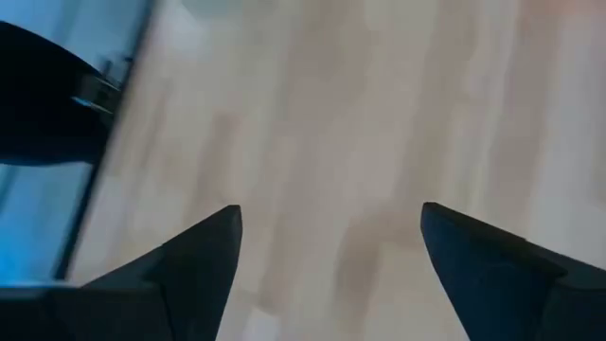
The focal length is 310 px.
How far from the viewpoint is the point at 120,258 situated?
467mm

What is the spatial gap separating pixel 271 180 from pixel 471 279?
13.95 inches

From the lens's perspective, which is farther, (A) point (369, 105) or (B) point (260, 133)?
(B) point (260, 133)

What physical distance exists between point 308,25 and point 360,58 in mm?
98

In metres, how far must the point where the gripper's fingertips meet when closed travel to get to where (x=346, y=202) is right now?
0.283

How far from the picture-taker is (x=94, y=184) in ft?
1.677

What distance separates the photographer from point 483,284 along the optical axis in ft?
0.244

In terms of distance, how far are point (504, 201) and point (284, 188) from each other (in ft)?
0.860

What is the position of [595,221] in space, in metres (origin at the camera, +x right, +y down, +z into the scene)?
(0.302, 0.053, 0.312)

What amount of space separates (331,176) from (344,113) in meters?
0.088

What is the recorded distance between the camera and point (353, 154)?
0.397 meters

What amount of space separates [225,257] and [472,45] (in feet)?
1.362

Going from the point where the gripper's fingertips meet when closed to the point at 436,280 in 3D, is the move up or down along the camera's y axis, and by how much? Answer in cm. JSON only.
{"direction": "down", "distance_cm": 10.7}

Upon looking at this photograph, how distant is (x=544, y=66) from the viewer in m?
0.353

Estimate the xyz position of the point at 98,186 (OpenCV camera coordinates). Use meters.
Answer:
(-0.344, 0.027, 0.507)

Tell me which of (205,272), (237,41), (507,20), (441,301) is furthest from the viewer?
(237,41)

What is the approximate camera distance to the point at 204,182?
45.0cm

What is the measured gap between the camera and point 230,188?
0.437 metres

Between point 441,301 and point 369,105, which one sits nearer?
point 441,301

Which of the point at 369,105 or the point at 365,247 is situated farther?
the point at 369,105

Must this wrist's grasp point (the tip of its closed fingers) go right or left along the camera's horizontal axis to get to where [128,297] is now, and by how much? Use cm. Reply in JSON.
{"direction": "left", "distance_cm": 3.8}

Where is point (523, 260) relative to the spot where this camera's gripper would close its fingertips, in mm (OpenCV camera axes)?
(38, 2, -43)

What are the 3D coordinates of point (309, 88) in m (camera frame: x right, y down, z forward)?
(0.008, -0.115, 0.430)

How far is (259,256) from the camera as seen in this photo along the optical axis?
405mm

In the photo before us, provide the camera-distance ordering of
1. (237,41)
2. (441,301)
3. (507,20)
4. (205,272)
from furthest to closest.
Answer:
(237,41) > (507,20) > (441,301) > (205,272)

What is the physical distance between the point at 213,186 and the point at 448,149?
32.0 centimetres

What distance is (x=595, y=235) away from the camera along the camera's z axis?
31.0cm
